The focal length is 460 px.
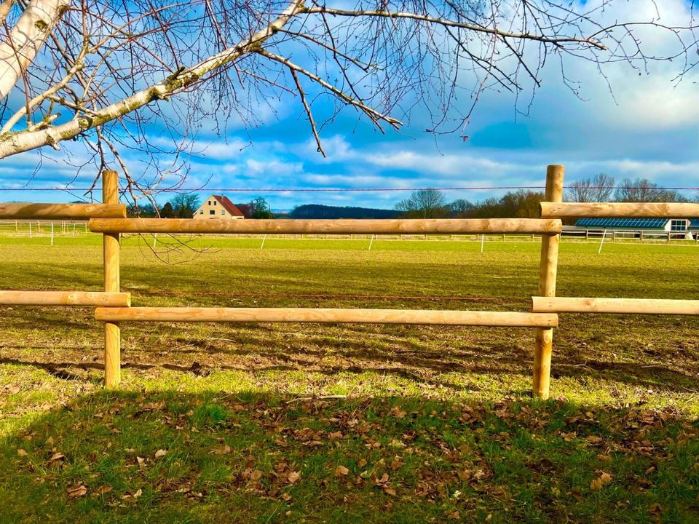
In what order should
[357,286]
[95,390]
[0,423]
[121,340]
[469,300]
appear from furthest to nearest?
[357,286], [469,300], [121,340], [95,390], [0,423]

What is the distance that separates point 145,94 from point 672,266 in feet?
60.4

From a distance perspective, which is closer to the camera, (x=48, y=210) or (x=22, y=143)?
(x=22, y=143)

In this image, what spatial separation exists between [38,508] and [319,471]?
147cm

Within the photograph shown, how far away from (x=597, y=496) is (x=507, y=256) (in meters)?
20.5

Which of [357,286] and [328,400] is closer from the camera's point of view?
[328,400]

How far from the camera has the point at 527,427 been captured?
3.33m

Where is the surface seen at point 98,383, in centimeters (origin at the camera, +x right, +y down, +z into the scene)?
(-226, 109, 415)

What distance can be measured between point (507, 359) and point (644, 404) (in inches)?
58.2

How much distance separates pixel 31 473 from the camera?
2.67 m

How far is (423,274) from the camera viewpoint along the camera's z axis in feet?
44.3

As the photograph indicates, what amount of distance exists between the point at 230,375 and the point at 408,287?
6583 millimetres

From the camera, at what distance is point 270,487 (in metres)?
2.57

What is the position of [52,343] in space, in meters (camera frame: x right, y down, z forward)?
(-3.58, 0.99, 5.54)

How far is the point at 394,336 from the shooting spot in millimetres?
6160

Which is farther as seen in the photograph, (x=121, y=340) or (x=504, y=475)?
(x=121, y=340)

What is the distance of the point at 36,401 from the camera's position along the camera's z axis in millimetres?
3707

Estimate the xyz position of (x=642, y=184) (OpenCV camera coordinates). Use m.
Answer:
(17.79, -4.71, 27.94)

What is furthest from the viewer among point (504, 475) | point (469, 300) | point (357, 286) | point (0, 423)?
point (357, 286)

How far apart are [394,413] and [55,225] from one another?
2210 inches

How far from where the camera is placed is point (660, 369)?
15.4 feet

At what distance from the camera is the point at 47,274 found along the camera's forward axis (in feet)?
39.7

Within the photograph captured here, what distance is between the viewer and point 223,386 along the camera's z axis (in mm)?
4059
